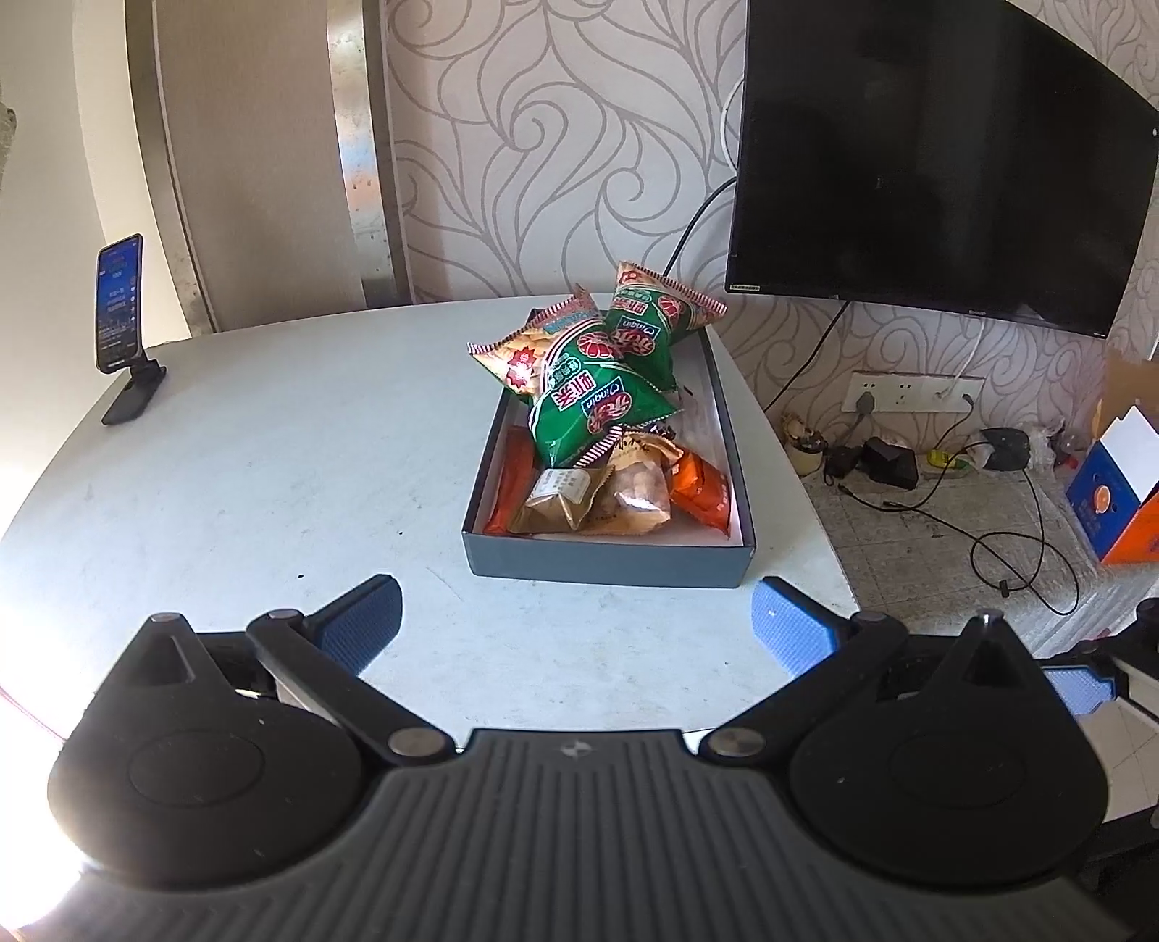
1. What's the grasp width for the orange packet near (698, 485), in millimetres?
about 49 mm
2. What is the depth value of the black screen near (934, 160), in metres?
about 0.54 m
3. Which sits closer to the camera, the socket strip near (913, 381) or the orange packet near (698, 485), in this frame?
the orange packet
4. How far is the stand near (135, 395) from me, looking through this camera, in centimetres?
about 50 cm
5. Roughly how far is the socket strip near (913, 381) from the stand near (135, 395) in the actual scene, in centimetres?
about 124 cm
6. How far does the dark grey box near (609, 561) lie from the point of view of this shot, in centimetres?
about 31 cm
